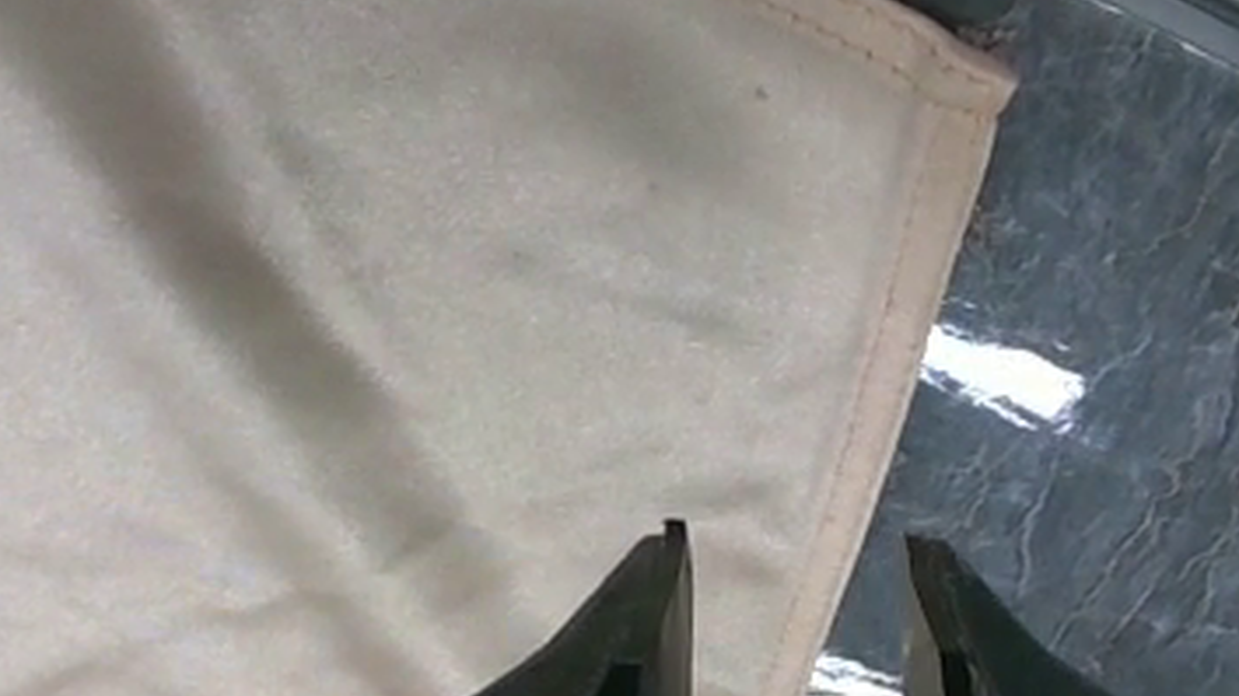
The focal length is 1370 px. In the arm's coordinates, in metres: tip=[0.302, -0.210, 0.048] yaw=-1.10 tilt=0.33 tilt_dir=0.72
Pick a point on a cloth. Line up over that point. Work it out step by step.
Cloth: pixel (267, 215)
Spot straight below the gripper: (817, 398)
Gap right in the image ≈ -0.070 m
Gap up in the image ≈ 0.026 m
Image right, in the arm's axes = (cos(yaw), sin(yaw)) = (cos(-1.10), sin(-1.10)) = (0.454, -0.891)
Image up, in the arm's axes = (-sin(yaw), cos(yaw)) = (0.891, 0.454)
Move = gap right × image right + gap up × image up = -0.070 × (0.454, -0.891) + 0.026 × (0.891, 0.454) = (-0.009, 0.074) m
Target = tip + move = (0.302, -0.210) + (-0.009, 0.074) = (0.293, -0.136) m
Length of the move = √((-0.009)² + 0.074²) = 0.075 m
Lined up before moving (within 0.02 m)? 0.075 ≥ 0.02, so no
